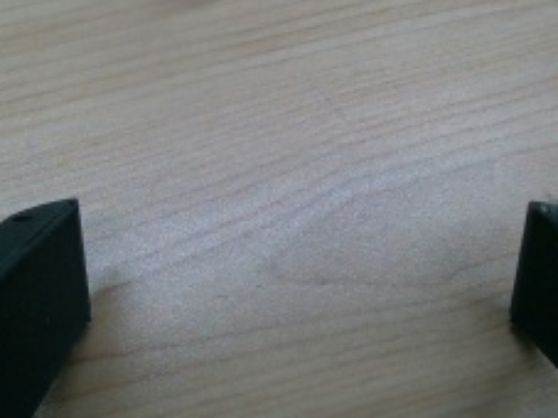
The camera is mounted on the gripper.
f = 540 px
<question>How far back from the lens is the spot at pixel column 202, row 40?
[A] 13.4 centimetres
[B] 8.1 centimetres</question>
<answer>[A]</answer>
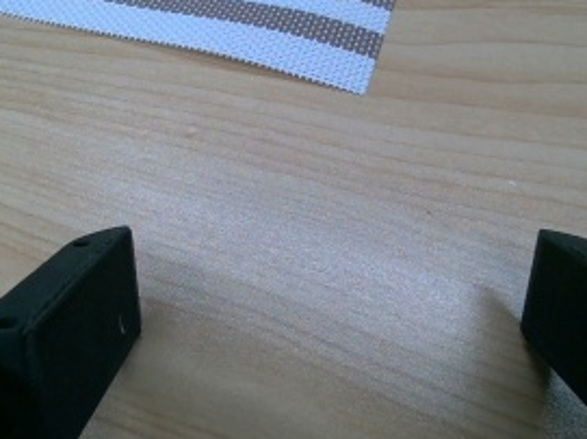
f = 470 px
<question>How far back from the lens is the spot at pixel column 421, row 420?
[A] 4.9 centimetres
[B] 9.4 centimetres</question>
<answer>[B]</answer>
